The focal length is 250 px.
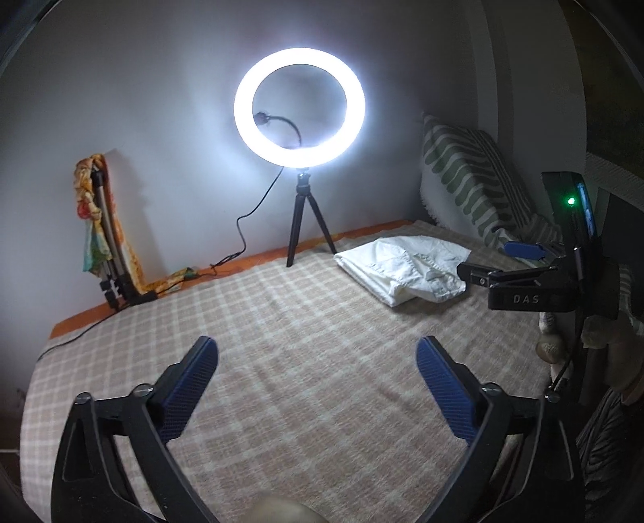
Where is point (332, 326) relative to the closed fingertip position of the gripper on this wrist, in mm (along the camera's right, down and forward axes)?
(25, 63, 232)

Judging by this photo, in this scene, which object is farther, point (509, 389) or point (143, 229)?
point (143, 229)

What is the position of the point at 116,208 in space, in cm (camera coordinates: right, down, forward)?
(-40.6, -10.6, 37.3)

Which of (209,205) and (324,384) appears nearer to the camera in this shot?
(324,384)

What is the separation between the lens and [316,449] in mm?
192

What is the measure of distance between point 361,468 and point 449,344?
0.215m

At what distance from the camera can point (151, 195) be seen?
42.2 cm

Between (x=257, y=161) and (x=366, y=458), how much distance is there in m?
0.560

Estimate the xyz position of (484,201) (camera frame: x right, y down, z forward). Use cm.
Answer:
(50.1, -17.7, 60.0)

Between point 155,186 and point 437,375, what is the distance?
54.9cm

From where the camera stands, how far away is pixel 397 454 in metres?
0.177

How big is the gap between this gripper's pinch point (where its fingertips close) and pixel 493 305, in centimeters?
12.7

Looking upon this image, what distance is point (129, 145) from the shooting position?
35.0 cm

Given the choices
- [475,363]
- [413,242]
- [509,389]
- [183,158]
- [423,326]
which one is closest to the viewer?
[509,389]

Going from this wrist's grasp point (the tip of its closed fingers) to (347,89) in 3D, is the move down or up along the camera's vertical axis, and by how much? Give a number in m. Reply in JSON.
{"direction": "up", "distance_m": 0.362}

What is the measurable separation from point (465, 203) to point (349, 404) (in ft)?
2.259

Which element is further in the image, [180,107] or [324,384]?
[180,107]

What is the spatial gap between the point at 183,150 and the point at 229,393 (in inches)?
17.90

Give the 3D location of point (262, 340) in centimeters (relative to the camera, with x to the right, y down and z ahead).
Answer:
(-7.8, 11.6, 34.1)

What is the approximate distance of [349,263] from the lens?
18.87 inches

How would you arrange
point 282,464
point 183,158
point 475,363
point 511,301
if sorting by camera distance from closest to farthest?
point 511,301, point 282,464, point 475,363, point 183,158

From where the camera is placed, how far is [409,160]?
737 millimetres

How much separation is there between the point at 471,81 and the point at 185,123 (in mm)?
1181

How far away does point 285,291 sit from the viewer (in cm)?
45.2

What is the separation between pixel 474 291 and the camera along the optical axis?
0.405 m

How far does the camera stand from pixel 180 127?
1.299 ft

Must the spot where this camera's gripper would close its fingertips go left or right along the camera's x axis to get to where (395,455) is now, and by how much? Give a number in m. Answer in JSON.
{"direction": "right", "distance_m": 0.078}
